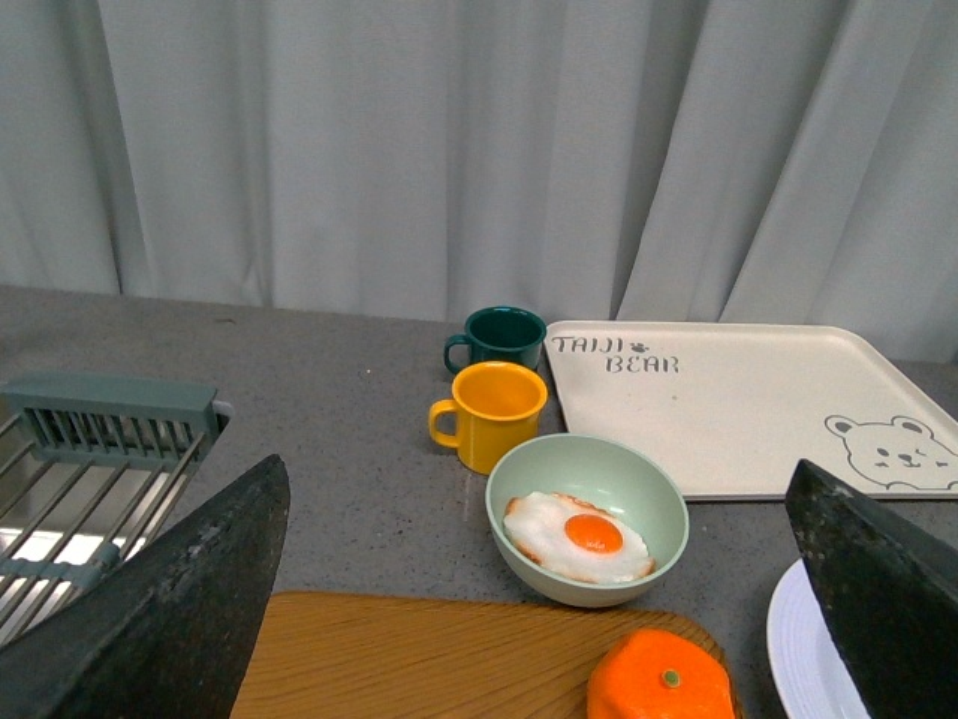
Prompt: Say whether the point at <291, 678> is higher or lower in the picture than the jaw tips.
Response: lower

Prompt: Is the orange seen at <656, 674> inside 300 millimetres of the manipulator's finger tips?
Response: yes

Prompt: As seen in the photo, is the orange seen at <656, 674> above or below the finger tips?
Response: below

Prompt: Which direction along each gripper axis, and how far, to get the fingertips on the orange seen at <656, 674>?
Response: 76 millimetres to the right, 205 millimetres down, 95 millimetres forward

